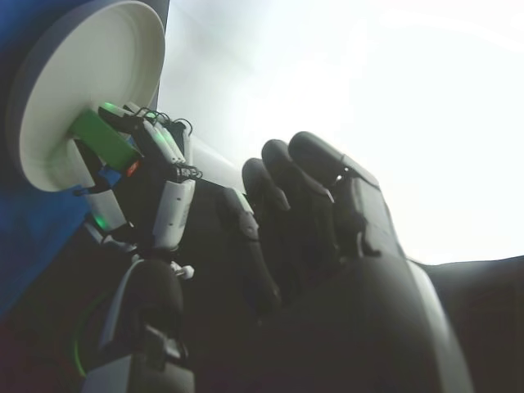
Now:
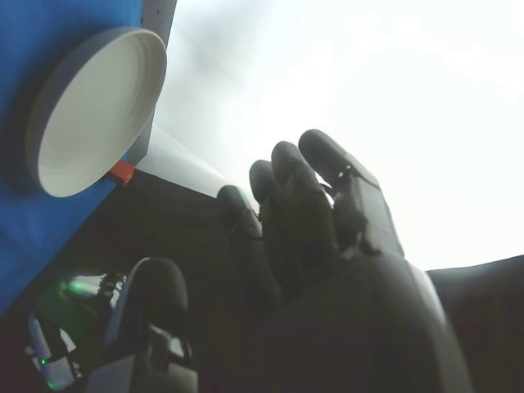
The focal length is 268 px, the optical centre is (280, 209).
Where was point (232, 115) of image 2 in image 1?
[240, 98]
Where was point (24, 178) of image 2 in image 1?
[13, 171]
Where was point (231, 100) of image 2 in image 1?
[237, 81]
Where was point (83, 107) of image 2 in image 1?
[73, 92]
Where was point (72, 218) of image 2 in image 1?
[75, 210]
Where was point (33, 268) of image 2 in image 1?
[38, 263]
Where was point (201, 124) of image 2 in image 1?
[206, 108]
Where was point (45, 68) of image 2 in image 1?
[19, 47]
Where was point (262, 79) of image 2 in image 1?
[270, 56]
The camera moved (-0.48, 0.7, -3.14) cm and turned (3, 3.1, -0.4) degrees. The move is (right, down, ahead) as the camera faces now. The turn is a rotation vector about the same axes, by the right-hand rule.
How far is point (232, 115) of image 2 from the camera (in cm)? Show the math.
Match in image 1: (240, 98)
Lens distortion: small
Without the rotation = (240, 98) rotated by (-3, -3.1, 0.4) degrees = (227, 113)
Parallax in x = 227 − 232 = -5 px, too small to triangulate
Depth ≈ 47.6 cm
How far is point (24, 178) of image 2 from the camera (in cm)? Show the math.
Match in image 1: (13, 171)
Lens distortion: too large to triangulate
Depth ≈ 25.7 cm
